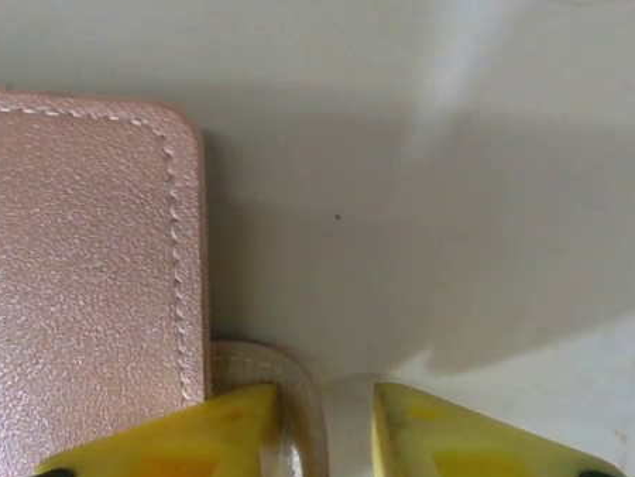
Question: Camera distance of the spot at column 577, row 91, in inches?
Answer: 3

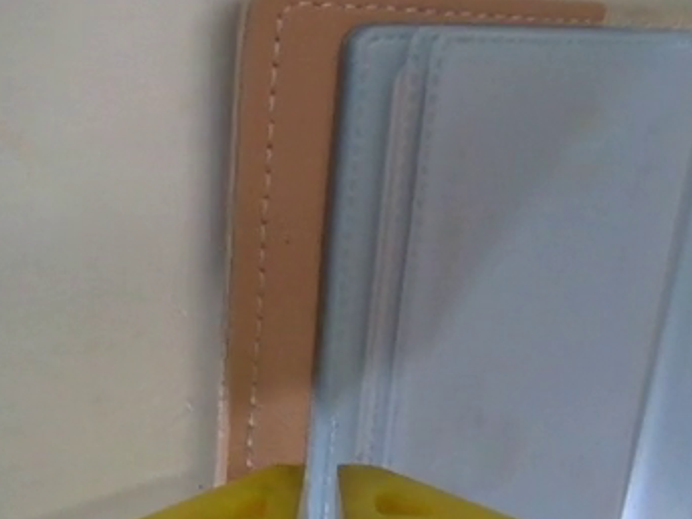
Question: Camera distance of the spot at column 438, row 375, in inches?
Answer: 4

